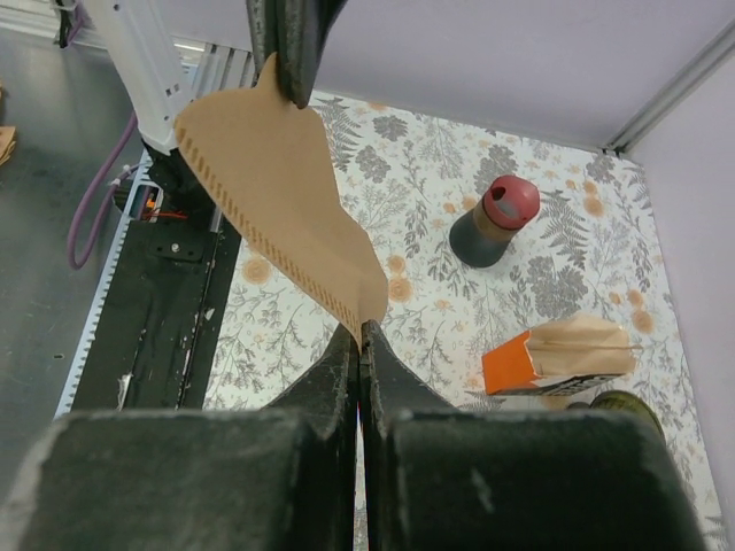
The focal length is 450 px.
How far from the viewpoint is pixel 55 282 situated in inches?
21.96

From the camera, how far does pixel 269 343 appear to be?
0.584 meters

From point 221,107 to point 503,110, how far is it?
873 millimetres

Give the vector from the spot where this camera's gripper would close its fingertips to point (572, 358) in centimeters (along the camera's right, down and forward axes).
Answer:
(24.5, 7.8, 37.6)

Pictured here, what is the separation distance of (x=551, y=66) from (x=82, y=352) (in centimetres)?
83.2

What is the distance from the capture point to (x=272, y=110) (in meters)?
0.111

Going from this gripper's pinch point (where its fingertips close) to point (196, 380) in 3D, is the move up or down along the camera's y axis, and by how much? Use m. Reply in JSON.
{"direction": "down", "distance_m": 0.109}

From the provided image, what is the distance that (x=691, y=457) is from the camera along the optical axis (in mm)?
638

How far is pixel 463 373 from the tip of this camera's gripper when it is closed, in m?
0.505

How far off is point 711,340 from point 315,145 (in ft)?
2.545

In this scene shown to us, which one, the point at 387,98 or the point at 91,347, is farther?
the point at 387,98

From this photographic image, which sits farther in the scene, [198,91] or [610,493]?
[198,91]

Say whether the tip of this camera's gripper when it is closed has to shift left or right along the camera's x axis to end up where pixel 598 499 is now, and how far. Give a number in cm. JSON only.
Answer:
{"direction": "right", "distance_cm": 1.8}

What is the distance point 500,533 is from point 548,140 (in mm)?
992

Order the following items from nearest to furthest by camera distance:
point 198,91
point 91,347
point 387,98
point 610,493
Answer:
point 610,493, point 91,347, point 198,91, point 387,98

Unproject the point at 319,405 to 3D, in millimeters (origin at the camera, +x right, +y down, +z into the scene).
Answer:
(-8, 23, 81)

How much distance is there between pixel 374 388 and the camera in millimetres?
89

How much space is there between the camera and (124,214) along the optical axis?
614 millimetres

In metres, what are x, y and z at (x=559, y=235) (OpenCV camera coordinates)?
(0.327, -0.070, 0.755)

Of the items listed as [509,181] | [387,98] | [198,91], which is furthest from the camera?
[387,98]

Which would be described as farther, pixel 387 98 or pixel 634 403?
pixel 387 98

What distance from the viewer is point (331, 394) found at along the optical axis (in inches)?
3.39

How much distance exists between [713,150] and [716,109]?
0.227 ft

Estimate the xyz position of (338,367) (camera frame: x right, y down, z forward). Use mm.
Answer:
(-6, 20, 101)

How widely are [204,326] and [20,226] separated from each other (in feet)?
0.897

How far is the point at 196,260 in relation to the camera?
0.601 m

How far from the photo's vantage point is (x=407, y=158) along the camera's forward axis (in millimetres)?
756
